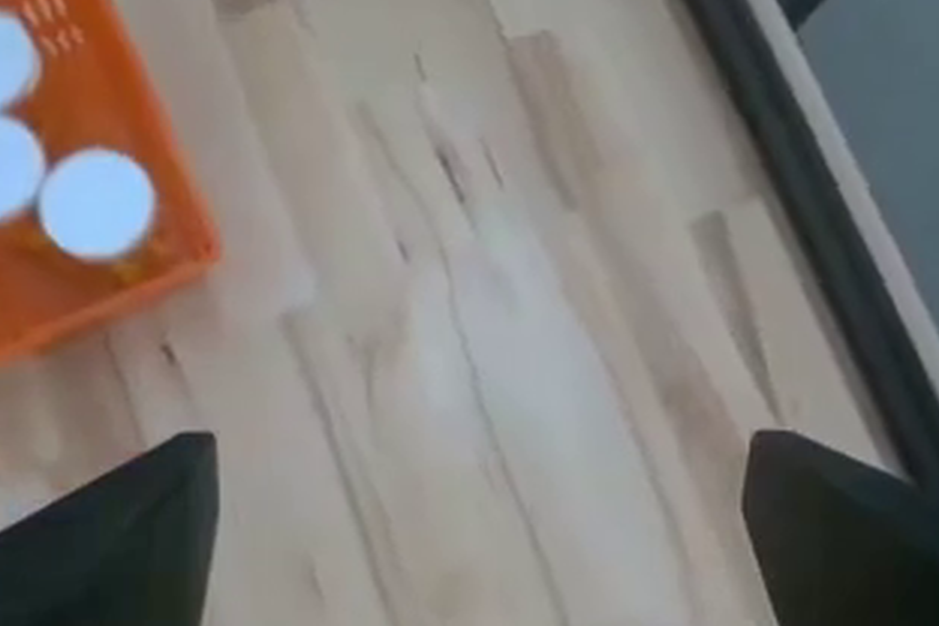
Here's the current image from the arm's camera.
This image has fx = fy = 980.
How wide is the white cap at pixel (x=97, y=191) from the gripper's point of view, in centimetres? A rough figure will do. About 4 cm.
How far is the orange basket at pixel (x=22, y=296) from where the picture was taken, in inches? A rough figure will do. Somewhere near 18 in.
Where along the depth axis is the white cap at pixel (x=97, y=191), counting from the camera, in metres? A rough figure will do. Depth: 0.39 m.
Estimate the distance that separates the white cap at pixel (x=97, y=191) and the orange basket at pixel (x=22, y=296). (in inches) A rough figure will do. 3 in
